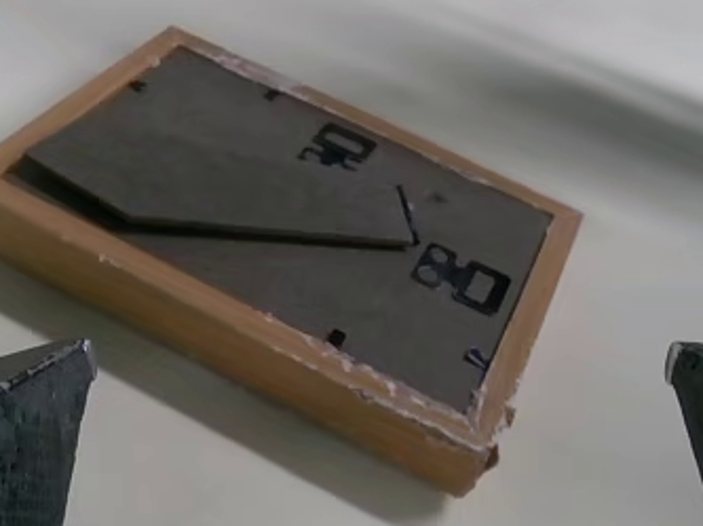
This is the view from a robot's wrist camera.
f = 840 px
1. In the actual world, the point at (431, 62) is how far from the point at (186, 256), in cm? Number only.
20.0
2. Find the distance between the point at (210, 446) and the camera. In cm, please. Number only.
21.3
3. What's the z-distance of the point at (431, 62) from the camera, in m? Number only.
0.387
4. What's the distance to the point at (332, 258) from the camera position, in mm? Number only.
244
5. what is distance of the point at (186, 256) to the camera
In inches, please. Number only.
9.0
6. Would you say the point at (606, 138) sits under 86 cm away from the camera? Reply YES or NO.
YES.
